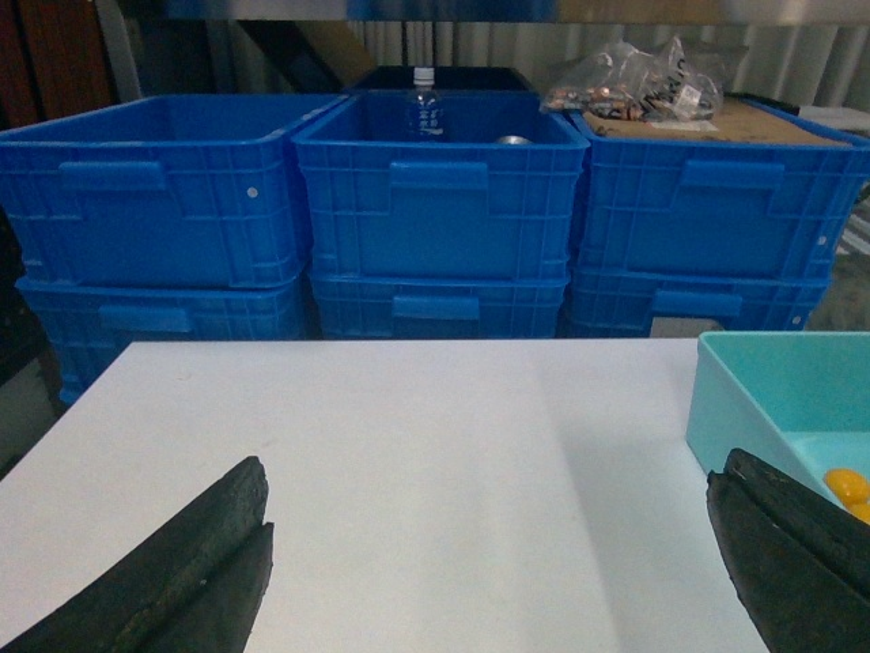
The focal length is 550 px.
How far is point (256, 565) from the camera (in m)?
0.091
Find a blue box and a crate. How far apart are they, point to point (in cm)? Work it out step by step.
Blue box: at (405, 309), depth: about 64.5 cm
Crate: at (469, 207), depth: about 59.5 cm
Gap in the image plane: about 13.0 cm
Depth gap = 64.5 - 59.5 = 5.0 cm
Distance = sqrt(gap in the image plane^2 + depth gap^2) = sqrt(13.0^2 + 5.0^2) = 13.9 cm
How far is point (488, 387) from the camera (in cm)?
54.6
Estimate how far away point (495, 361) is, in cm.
58.6
